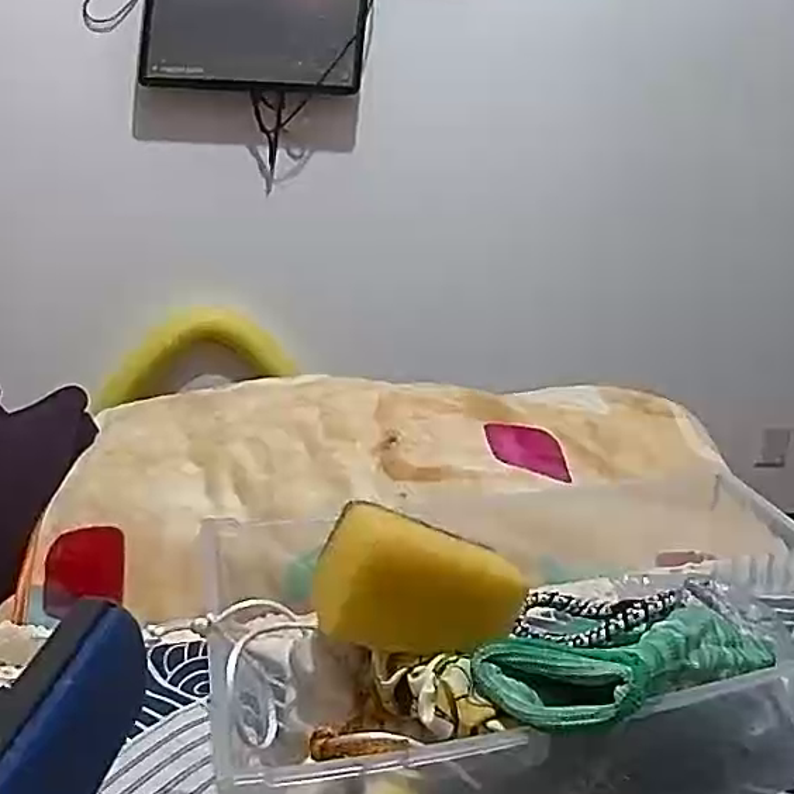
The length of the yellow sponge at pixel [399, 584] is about 6.6 cm.
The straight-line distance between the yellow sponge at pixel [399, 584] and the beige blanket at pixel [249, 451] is 58.0 cm.
